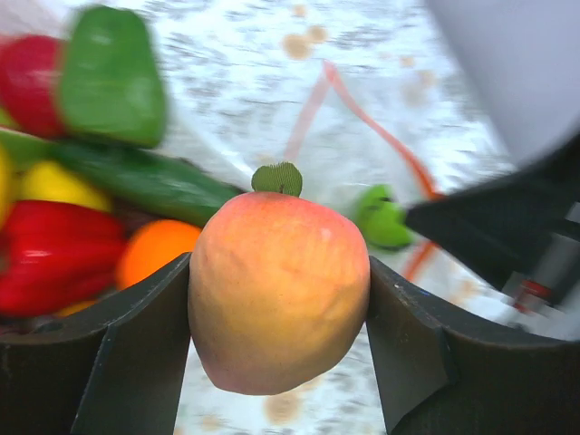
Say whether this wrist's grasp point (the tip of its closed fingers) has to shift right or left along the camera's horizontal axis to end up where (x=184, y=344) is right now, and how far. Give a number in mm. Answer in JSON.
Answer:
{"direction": "left", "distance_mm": 32}

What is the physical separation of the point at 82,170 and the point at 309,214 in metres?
0.221

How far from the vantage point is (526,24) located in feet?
1.581

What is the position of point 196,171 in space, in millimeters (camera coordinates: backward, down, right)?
(-293, -40, -71)

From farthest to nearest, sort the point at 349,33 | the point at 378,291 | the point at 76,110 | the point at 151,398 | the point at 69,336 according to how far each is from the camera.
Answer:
the point at 349,33 → the point at 76,110 → the point at 378,291 → the point at 151,398 → the point at 69,336

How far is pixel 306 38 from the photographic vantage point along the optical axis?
0.469 meters

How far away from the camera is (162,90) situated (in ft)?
0.761

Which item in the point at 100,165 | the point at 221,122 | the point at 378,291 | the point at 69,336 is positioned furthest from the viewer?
the point at 221,122

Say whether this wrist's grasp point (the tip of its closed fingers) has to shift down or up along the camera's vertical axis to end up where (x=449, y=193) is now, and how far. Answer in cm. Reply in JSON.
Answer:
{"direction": "up", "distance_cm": 3.5}

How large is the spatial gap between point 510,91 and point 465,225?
0.445 metres

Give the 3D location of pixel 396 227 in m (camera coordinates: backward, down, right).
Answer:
(-0.377, 0.007, 0.121)

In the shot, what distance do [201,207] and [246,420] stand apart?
0.239m

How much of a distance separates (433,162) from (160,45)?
0.390 m

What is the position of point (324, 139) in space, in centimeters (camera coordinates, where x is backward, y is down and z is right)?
(-45.5, -10.4, 5.4)

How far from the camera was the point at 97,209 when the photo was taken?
0.940 feet

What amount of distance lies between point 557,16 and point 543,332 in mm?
475

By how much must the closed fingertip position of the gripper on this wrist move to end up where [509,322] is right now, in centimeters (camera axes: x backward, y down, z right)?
(-4.1, 3.7, 12.4)

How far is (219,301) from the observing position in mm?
106

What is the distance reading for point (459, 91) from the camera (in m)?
0.550

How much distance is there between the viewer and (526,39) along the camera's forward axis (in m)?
0.489

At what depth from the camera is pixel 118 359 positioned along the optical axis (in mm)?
73

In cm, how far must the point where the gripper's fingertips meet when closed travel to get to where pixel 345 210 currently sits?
31.1

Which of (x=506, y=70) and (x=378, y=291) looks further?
(x=506, y=70)

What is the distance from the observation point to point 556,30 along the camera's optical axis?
46.0 centimetres

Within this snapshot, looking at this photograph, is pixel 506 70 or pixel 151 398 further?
pixel 506 70

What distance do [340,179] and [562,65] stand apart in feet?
1.115

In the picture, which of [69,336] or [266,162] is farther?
[266,162]
